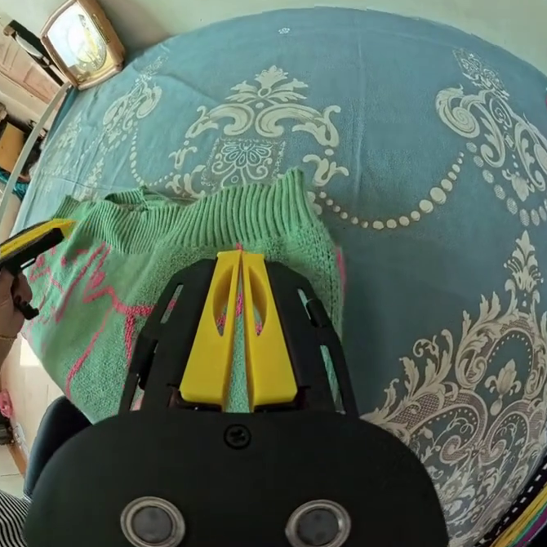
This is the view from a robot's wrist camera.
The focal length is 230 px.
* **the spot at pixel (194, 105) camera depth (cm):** 36.4
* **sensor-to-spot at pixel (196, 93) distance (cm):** 36.9
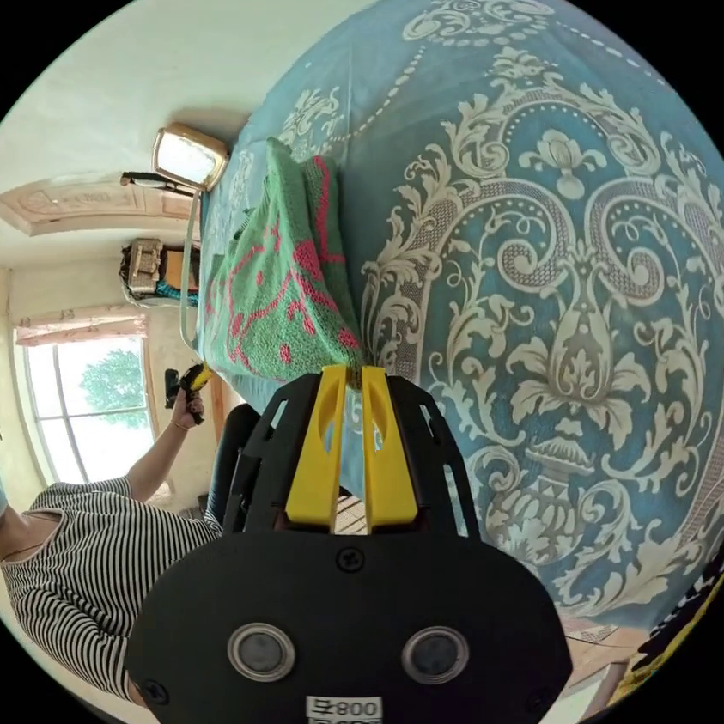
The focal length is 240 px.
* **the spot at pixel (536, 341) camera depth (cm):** 14.2
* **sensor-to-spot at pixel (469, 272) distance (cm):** 17.5
